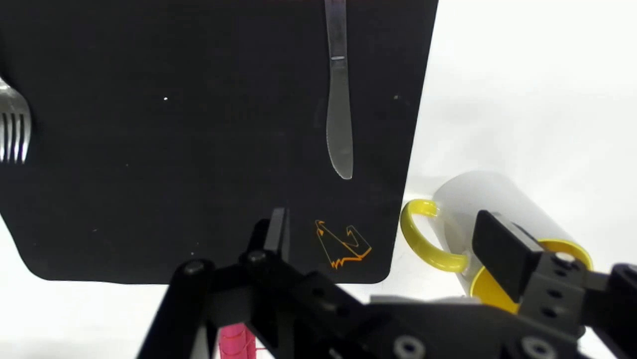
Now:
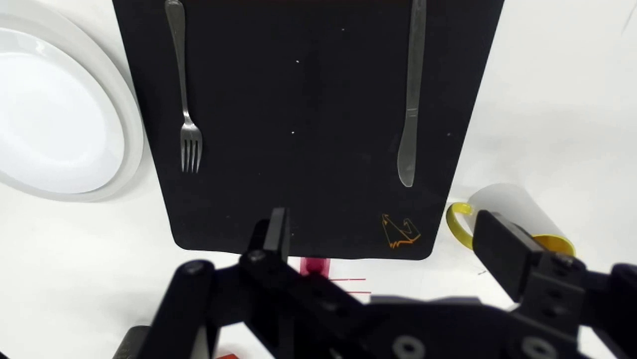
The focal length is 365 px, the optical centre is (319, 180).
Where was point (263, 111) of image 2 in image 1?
[114, 65]
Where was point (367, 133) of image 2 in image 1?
[277, 98]
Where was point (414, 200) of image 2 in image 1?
[357, 198]
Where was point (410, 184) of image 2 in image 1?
[349, 175]
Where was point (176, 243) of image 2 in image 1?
[30, 271]
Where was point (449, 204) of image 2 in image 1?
[405, 203]
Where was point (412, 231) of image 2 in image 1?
[359, 243]
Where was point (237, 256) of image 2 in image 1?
[119, 287]
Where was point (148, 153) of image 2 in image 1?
out of view
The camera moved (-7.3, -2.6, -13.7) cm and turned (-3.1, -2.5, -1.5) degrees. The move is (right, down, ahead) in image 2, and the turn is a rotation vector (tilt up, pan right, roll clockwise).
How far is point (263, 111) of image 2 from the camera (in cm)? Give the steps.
Same point in image 1: (114, 65)
Lens distortion: small
Without the rotation = (114, 65) rotated by (3.1, 2.5, 1.5) degrees = (134, 41)
Shift in x = 134 − 263 = -129 px
Pixels from centre = 134 − 319 = -185 px
Depth = (focal length × move right − pixels from centre × move ahead) / shift = (365 × (-7.3) − (-185) × (-13.7)) / (-129) = (-2664.5 − 2534.5) / (-129) = -5199 / (-129) = 40.3 cm
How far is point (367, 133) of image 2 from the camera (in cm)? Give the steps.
Same point in image 1: (277, 98)
Lens distortion: small
Without the rotation = (277, 98) rotated by (3.1, 2.5, 1.5) degrees = (295, 76)
Shift in x = 295 − 367 = -72 px
Pixels from centre = 295 − 319 = -24 px
Depth = (focal length × move right − pixels from centre × move ahead) / shift = (365 × (-7.3) − (-24) × (-13.7)) / (-72) = (-2664.5 − 328.8) / (-72) = -2993.3 / (-72) = 41.6 cm
